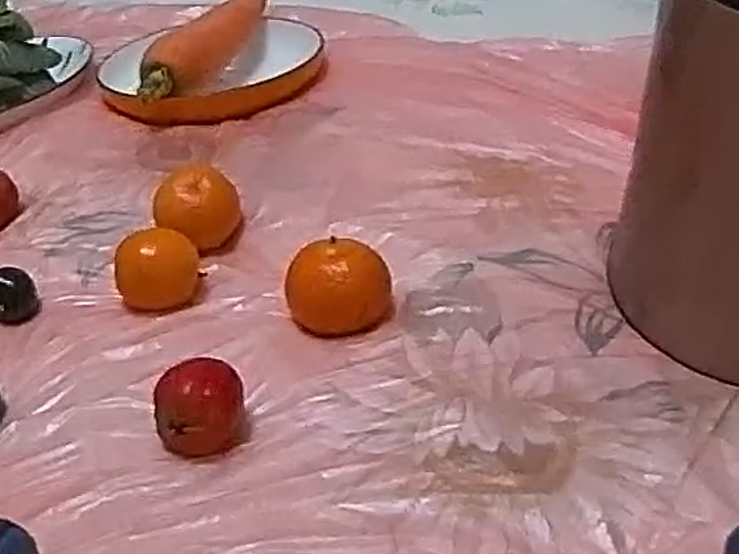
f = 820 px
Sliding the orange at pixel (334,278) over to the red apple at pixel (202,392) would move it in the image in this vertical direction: down.
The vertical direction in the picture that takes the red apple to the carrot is up.
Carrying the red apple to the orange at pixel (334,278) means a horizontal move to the right in the frame.
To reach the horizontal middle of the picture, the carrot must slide right.
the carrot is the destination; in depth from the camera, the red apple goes farther
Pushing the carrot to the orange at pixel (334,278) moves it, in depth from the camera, closer
